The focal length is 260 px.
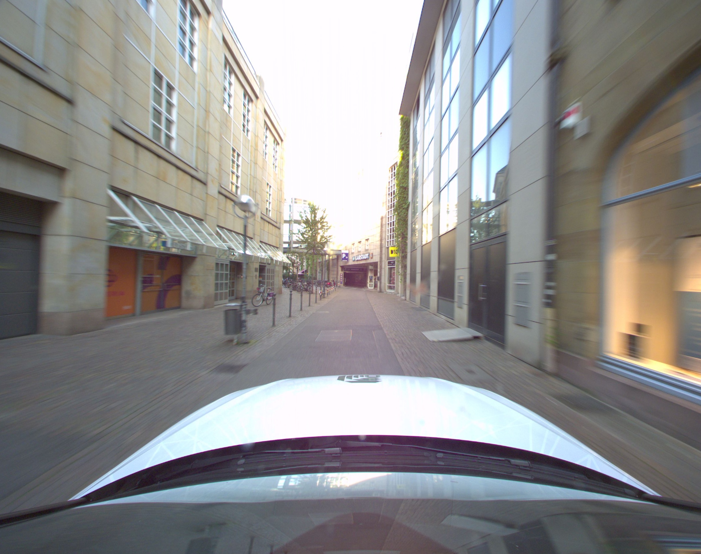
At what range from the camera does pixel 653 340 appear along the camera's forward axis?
395 cm

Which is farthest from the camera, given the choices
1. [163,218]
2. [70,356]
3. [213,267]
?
[213,267]

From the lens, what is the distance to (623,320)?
13.0 ft

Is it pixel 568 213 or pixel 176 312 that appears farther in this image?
pixel 176 312

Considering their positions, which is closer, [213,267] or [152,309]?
[152,309]

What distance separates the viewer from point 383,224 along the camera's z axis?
27294mm

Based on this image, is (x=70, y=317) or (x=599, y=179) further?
(x=70, y=317)

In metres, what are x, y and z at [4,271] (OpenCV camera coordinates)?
(-7.50, -0.09, 5.60)

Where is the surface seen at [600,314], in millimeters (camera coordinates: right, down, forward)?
(3388, 531, 3628)

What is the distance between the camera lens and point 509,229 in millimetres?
5280

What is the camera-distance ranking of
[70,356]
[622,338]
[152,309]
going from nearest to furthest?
[622,338] < [70,356] < [152,309]

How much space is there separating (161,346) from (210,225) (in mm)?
7526

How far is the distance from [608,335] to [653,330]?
3.07 feet

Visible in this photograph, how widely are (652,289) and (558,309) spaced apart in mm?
1351

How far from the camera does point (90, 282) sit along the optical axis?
6.61m

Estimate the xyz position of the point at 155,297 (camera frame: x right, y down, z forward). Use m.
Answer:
(-7.70, 0.83, 10.08)

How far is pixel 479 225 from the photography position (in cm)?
727

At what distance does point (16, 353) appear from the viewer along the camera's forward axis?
4.92 m

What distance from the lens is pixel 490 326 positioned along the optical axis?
5974mm

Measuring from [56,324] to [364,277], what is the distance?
39.5 meters

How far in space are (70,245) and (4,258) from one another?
103 centimetres

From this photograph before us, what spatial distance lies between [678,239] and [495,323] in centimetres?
309

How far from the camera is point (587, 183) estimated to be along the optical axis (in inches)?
145
